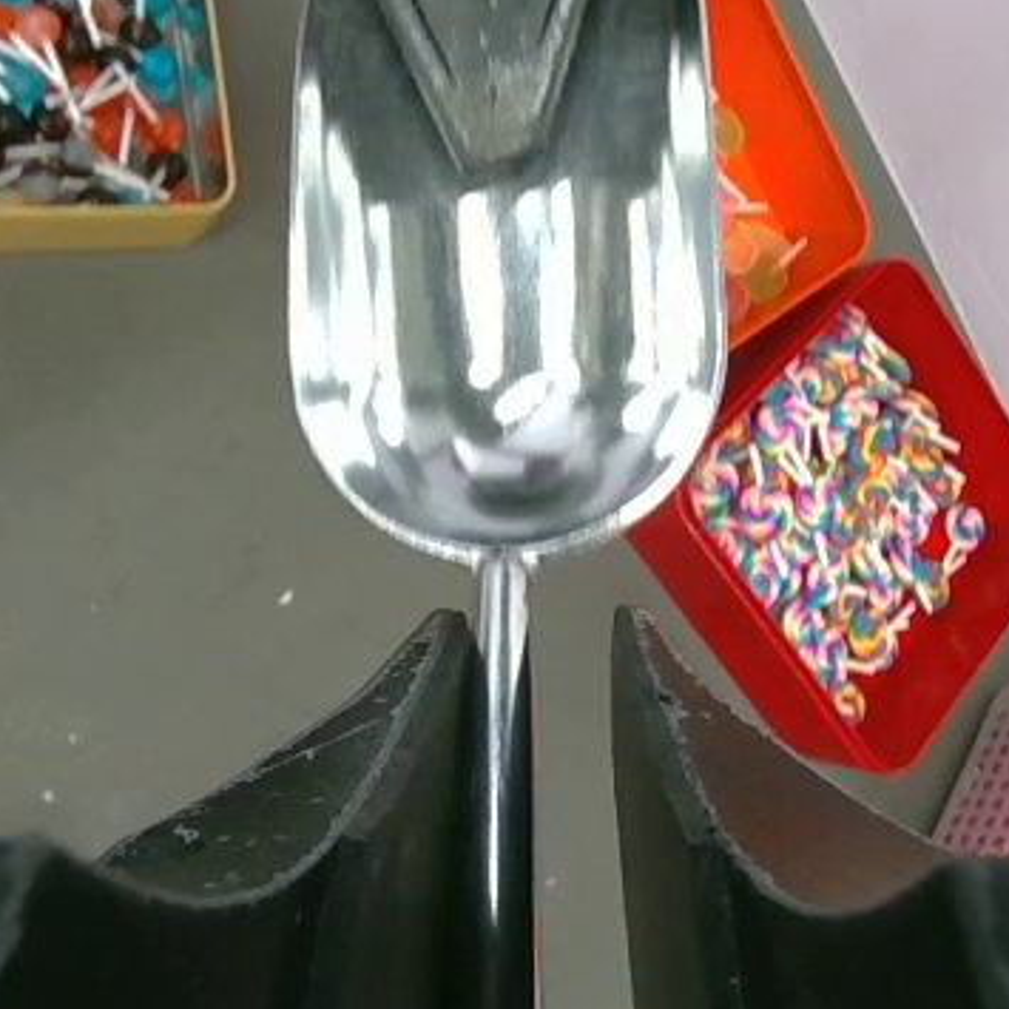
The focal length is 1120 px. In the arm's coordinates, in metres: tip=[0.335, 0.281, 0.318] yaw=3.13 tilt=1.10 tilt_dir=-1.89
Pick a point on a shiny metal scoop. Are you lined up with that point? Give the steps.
Shiny metal scoop: at (507, 336)
Where the gripper would land if lowered straight down: (125, 637)
Offset right in the image ≈ -0.011 m (measured parallel to the ground, though from here the point appears right of the landing spot)
Offset up in the image ≈ 0.036 m
Image right, in the arm's axes = (cos(yaw), sin(yaw)) = (cos(3.13), sin(3.13)) = (-1.000, 0.012)
Image up, in the arm's axes = (-sin(yaw), cos(yaw)) = (-0.012, -1.000)
Move = offset right × image right + offset up × image up = -0.011 × (-1.000, 0.012) + 0.036 × (-0.012, -1.000) = (0.011, -0.036) m
Goal = tip + move = (0.335, 0.281) + (0.011, -0.036) = (0.346, 0.245) m
Distance to move = √(0.011² + (-0.036)²) = 0.038 m
Lined up (within 0.02 m)? 0.038 ≥ 0.02, so no
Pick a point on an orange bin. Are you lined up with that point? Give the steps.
Orange bin: at (800, 228)
Where the gripper would land if lowered straight down: (125, 637)
Offset right in the image ≈ 0.300 m
Offset up in the image ≈ 0.202 m
Image right, in the arm's axes = (cos(yaw), sin(yaw)) = (cos(3.13), sin(3.13)) = (-1.000, 0.012)
Image up, in the arm's axes = (-sin(yaw), cos(yaw)) = (-0.012, -1.000)
Move = offset right × image right + offset up × image up = 0.300 × (-1.000, 0.012) + 0.202 × (-0.012, -1.000) = (-0.302, -0.198) m
Goal = tip + move = (0.335, 0.281) + (-0.302, -0.198) = (0.033, 0.083) m
Distance to move = √((-0.302)² + (-0.198)²) = 0.361 m
Lined up (within 0.02 m)? 0.361 ≥ 0.02, so no
